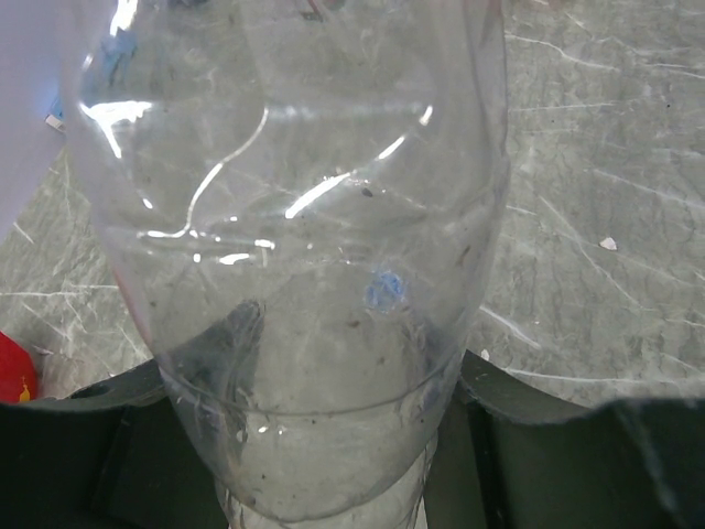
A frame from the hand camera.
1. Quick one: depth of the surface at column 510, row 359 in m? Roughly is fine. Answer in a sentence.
The camera depth at the surface at column 510, row 359 is 0.26 m.
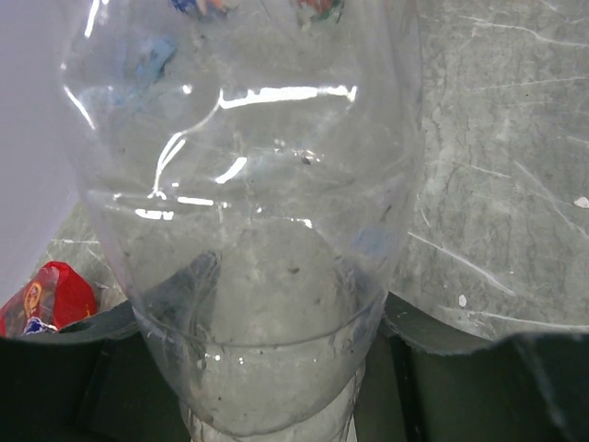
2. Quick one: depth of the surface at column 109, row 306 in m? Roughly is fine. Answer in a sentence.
The camera depth at the surface at column 109, row 306 is 0.42 m.
